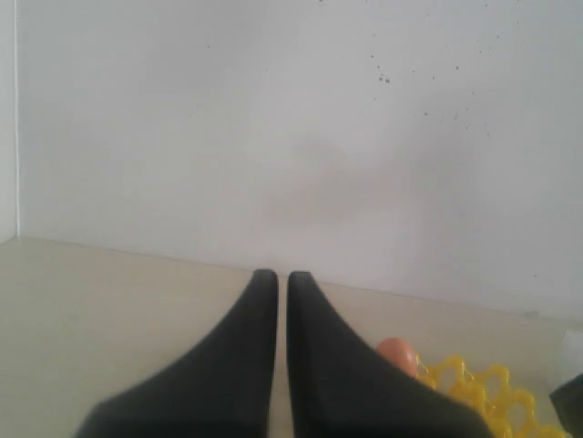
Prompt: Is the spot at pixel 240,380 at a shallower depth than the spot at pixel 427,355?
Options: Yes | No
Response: Yes

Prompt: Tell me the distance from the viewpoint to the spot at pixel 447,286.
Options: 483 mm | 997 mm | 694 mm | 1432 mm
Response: 694 mm

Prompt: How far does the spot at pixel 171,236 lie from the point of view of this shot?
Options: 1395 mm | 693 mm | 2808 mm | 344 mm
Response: 693 mm

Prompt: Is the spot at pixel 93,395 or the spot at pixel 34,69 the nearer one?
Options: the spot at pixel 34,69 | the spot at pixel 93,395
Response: the spot at pixel 93,395

